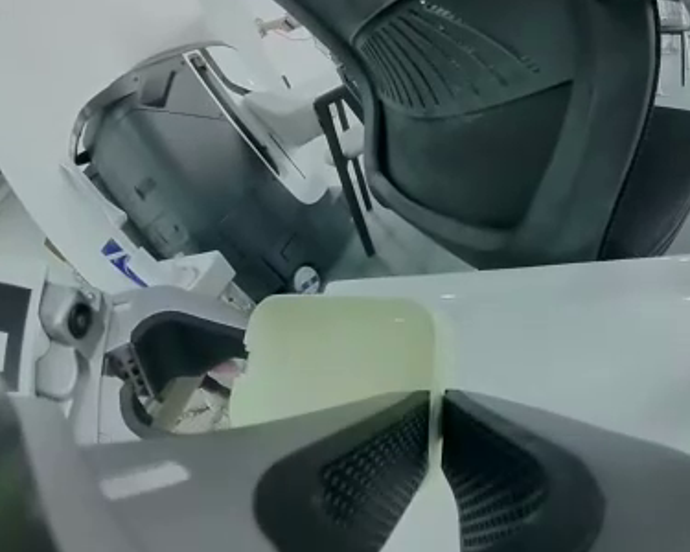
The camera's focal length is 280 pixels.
Quick one: depth of pixel 370,219? Round it. Don't use digits.
Answer: one hundred twenty-seven centimetres
Distance of pixel 208,155 from the lens? Round it. Don't use digits.
Answer: eighty-seven centimetres
How far away does pixel 427,269 sit from the point where this was shot? Round it. Don't use digits.
Answer: eighty-six centimetres
Is pixel 400,118 less than 20 centimetres out from the lens? Yes or no?
Answer: no
How far is pixel 208,155 from pixel 427,269? Round it. Don't use digits.
Answer: eighty centimetres
Q: distance between pixel 370,219 and pixel 481,241? Round it. Don't use digits.
Answer: one hundred nine centimetres
What distance is pixel 481,241 from the camera at? Round it. Don't use digits.
Answer: twenty-one centimetres
Find the depth of pixel 385,61. Round it. Don't use digits.
Answer: twenty-eight centimetres
